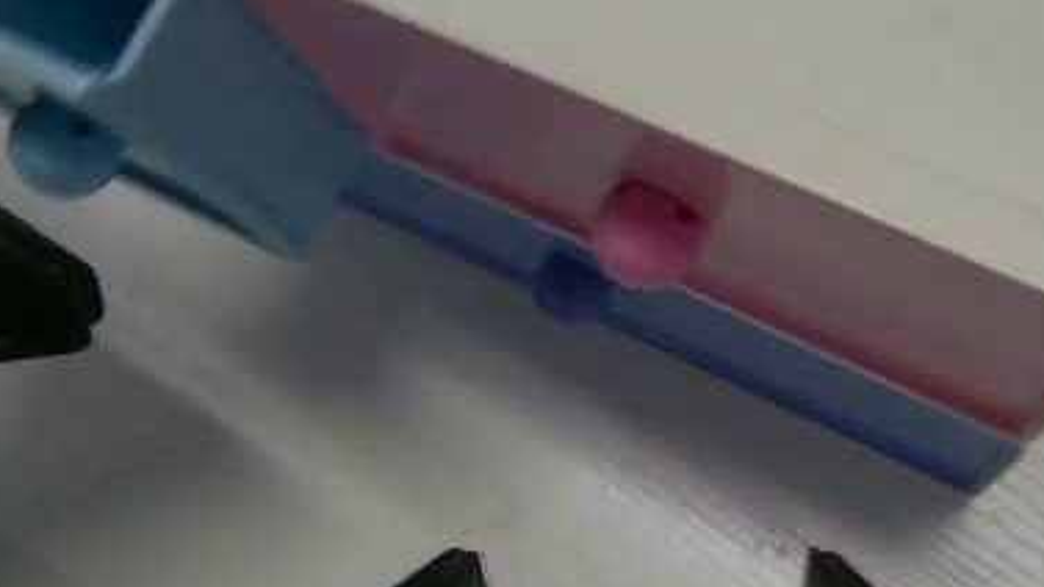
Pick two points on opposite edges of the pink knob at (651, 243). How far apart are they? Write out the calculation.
Actual size: about 1.8 cm
Opposite edges: (599, 217), (693, 264)
Apparent size = sqrt((693 - 599)^2 + (264 - 217)^2) = 105 px
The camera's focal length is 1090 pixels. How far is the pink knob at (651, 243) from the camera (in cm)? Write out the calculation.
Distance = focal length * actual size / apparent size = 1090 * 1.8 / 105 = 18.7 cm
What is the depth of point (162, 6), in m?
0.167
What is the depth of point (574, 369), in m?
0.309
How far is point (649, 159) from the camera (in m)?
0.165
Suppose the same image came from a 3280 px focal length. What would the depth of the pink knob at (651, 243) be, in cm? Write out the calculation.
Distance = focal length * actual size / apparent size = 3280 * 1.8 / 105 = 56.2 cm
